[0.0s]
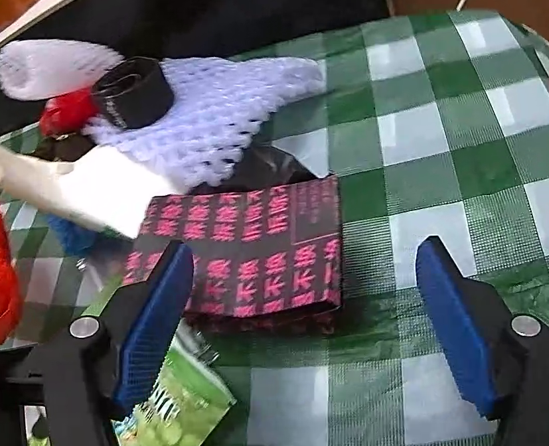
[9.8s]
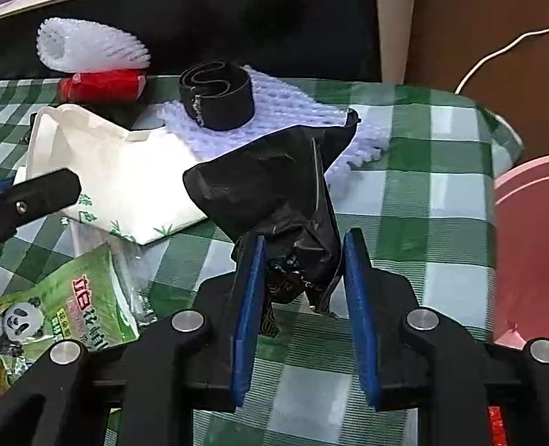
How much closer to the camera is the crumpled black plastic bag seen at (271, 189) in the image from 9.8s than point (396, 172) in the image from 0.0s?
1.8 in
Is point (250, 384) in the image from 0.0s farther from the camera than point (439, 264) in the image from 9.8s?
No
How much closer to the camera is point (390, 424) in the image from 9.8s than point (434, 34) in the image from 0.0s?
2.2 in
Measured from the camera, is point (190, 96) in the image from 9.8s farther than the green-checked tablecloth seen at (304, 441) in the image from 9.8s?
Yes
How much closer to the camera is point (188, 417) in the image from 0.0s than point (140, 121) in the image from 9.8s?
6.6 in
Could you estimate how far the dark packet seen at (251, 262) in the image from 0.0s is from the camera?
~5.4 in
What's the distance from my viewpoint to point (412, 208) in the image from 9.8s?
~8.4 in
